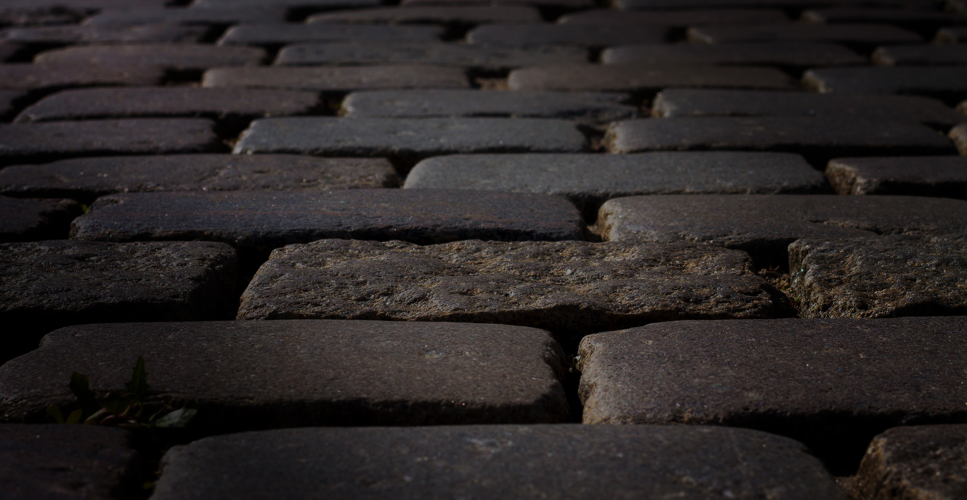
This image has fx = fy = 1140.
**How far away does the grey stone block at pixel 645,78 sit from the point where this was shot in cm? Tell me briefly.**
About 77.4 centimeters.

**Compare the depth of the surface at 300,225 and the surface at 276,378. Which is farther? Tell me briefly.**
My answer is the surface at 300,225.

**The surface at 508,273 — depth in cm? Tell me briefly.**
Depth: 48.9 centimeters.

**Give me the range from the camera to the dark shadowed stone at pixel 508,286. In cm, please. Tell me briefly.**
It's roughly 47.9 centimeters from the lens.

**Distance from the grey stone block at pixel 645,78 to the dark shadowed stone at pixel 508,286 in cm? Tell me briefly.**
roughly 33.8 centimeters

